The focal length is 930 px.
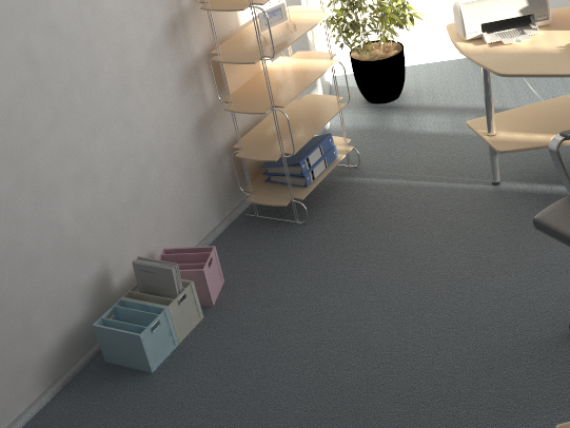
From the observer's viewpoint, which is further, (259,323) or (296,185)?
(296,185)

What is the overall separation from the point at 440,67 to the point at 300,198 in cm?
189

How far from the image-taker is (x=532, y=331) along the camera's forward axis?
360cm

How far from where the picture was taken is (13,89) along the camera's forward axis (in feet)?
11.5

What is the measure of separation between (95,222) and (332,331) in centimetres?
108

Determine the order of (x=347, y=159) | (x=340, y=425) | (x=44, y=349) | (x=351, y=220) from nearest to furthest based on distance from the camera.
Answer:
(x=340, y=425), (x=44, y=349), (x=351, y=220), (x=347, y=159)

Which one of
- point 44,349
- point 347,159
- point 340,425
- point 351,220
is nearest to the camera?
point 340,425

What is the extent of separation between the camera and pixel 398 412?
3376 millimetres

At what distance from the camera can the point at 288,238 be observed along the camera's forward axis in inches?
178

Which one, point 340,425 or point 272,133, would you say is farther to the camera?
point 272,133

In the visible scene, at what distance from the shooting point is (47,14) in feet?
11.8

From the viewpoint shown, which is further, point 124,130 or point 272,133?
point 272,133

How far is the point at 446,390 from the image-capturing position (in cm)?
342

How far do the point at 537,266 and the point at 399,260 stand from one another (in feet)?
2.02

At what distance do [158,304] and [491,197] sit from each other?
168 cm

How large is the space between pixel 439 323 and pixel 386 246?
2.12 feet

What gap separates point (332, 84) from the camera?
6.04m

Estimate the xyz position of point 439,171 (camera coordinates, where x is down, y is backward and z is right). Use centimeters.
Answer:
(-22, -481, 81)

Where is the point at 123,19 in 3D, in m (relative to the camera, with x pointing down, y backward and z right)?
(-0.81, -3.95, -0.67)

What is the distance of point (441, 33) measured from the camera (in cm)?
598

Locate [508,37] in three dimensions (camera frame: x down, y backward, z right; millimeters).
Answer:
(-824, -4267, 1042)

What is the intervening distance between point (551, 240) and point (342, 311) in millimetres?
996

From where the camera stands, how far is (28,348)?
12.3 feet
